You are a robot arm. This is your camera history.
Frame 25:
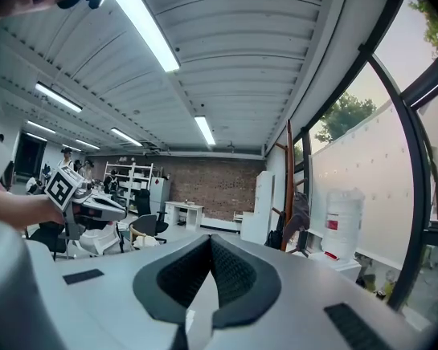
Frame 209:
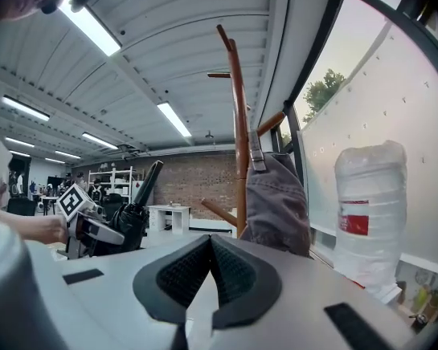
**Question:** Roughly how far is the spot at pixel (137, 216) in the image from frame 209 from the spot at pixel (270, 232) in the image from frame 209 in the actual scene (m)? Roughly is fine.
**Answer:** 0.3

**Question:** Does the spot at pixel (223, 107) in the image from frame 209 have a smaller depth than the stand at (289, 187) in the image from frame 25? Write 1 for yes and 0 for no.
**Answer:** 0

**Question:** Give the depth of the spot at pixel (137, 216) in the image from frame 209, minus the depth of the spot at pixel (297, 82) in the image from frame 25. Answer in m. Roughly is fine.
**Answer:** -1.1

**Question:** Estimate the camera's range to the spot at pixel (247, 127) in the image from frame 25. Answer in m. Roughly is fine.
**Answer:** 2.9

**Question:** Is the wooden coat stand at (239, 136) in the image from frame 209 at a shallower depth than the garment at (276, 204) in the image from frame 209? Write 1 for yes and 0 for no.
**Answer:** 0

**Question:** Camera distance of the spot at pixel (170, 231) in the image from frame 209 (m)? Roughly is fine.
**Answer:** 3.4

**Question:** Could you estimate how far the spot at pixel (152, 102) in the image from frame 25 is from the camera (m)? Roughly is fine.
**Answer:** 2.1

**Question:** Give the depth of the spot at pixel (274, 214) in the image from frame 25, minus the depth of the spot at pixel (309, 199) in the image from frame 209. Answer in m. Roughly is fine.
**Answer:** 1.4

